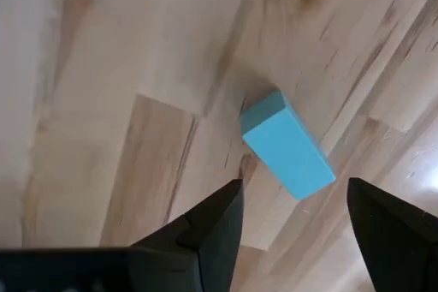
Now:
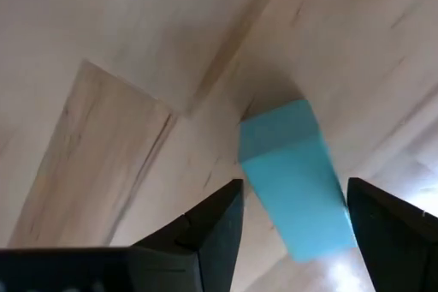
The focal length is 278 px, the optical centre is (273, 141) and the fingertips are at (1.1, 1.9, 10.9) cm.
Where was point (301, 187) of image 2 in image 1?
[285, 145]
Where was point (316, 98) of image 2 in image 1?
[286, 88]
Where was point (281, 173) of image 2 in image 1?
[269, 138]
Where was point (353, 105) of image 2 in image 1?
[312, 88]
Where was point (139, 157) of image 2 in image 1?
[178, 153]
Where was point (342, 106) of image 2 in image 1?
[305, 90]
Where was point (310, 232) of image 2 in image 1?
[301, 176]
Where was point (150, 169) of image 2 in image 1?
[187, 160]
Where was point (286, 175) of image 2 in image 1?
[273, 140]
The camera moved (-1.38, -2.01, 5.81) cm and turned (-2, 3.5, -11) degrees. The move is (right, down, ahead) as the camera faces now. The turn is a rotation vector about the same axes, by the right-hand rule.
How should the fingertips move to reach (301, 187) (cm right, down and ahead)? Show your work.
Match in image 1: (285, 145)
Lens distortion: small
With the camera's turn undone = (285, 145) rotated by (2, -3.5, 11) degrees = (268, 136)
Shift in y = 136 − 187 = -51 px
Pixels from centre = 136 − 141 = -5 px
Depth = (focal length × move down − pixels from centre × move ahead) ÷ shift = (278 × (-2.01) − (-5) × 5.81) ÷ (-51) = (-558.78 − (-29.05)) ÷ (-51) = -529.73 ÷ (-51) = 10.4 cm
Right of the camera = (x − centre x) × depth ÷ focal length = (301 − 273) × 10.4 ÷ 278 = 1.0 cm
Down from the camera = (y − centre y) × depth ÷ focal length = (187 − 141) × 10.4 ÷ 278 = 1.7 cm
From the fingertips = (right, down, depth) − fingertips = (1.0, 1.7, 10.4) − (1.1, 1.9, 10.9) = (-0.1, -0.2, -0.5) cm
Is that point where the fingertips would close? yes
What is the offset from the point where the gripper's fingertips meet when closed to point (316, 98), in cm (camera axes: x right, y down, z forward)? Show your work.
Match in image 1: (286, 88)
Lens distortion: small
With the camera's turn undone = (286, 88) rotated by (2, -3.5, 11) degrees = (280, 80)
Shift in x = 280 − 316 = -36 px
Pixels from centre = 280 − 273 = 7 px
Depth = (focal length × move right − pixels from centre × move ahead) ÷ shift = (278 × (-1.38) − 7 × 5.81) ÷ (-36) = (-383.64 − 40.67) ÷ (-36) = -424.31 ÷ (-36) = 11.8 cm
Right of the camera = (x − centre x) × depth ÷ focal length = (316 − 273) × 11.8 ÷ 278 = 1.8 cm
Down from the camera = (y − centre y) × depth ÷ focal length = (98 − 141) × 11.8 ÷ 278 = -1.8 cm
From the fingertips = (right, down, depth) − fingertips = (1.8, -1.8, 11.8) − (1.1, 1.9, 10.9) = (0.7, -3.7, 0.9) cm
Is that point where the fingertips would close? no
